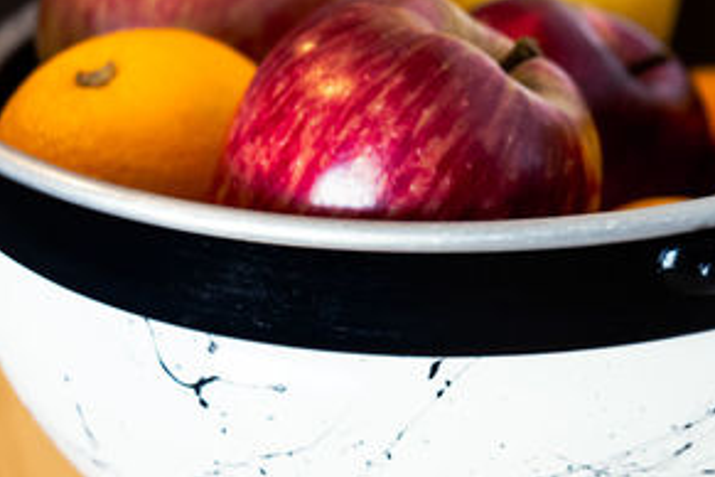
Need depth of the apple at pixel [409, 121] from the camera. Answer in cm. Reply in plain English.
The estimated depth of the apple at pixel [409, 121] from the camera is 44.3 cm.

